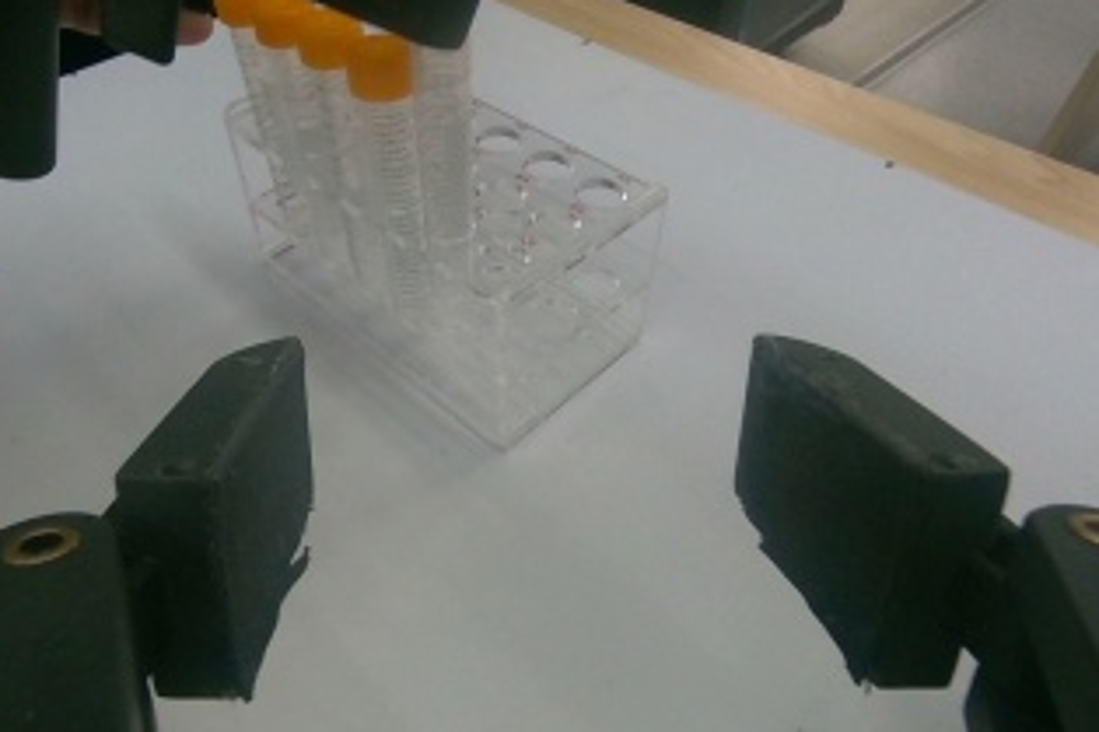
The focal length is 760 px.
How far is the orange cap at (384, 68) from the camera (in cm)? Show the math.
Physical span: about 1.9 cm
Edge pixels: (348, 68), (411, 68)
Apparent span = 411 - 348 = 63 px
Distance = focal length * physical span / apparent span = 760 * 1.9 / 63 = 22.9 cm
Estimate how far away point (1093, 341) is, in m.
0.305
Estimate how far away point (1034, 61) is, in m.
1.890
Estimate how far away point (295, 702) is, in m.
0.219
